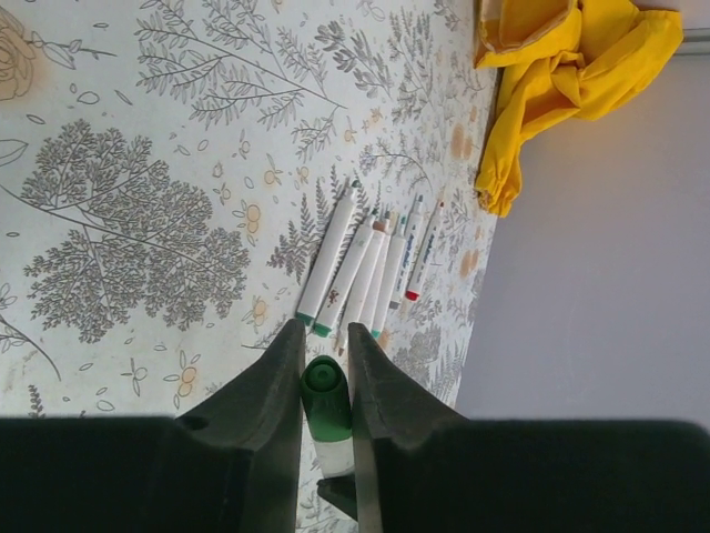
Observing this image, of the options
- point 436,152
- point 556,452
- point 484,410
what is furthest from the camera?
point 484,410

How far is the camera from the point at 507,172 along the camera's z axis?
0.615m

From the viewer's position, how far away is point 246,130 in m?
0.256

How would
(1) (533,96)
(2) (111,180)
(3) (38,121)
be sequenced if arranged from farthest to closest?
(1) (533,96)
(2) (111,180)
(3) (38,121)

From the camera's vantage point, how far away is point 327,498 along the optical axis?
0.165 m

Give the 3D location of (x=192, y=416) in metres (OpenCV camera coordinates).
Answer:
(-0.026, 0.024, 0.076)

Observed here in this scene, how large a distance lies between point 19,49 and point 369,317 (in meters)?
0.301

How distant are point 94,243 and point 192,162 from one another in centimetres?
6.2

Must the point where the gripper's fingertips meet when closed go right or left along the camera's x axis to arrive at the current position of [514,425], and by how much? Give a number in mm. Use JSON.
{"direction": "right", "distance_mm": 19}

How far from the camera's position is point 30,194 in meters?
0.168

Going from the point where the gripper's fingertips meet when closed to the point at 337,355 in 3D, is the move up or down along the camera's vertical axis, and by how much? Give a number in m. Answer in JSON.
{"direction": "down", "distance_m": 0.053}

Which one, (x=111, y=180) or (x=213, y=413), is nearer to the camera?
(x=213, y=413)

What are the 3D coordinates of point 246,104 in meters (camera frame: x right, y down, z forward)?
(-0.058, -0.086, 0.252)

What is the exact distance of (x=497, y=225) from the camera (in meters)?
0.789

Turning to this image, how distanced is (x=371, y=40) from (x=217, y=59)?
0.152 metres

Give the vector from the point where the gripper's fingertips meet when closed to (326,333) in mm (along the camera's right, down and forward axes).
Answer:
(-13, 29, 200)

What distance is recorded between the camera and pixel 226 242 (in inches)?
10.16

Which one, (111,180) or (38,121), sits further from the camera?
(111,180)

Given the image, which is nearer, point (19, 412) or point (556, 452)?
point (556, 452)

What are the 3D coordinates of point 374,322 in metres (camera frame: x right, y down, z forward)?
(0.016, 0.049, 0.420)

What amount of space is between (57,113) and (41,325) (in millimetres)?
81

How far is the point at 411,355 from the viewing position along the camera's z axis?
538 mm

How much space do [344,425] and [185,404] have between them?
158 millimetres

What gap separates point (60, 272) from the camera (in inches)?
7.16

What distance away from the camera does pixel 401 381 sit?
9.6cm

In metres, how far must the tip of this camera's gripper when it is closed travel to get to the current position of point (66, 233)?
0.115

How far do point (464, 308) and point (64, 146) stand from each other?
1.918 ft
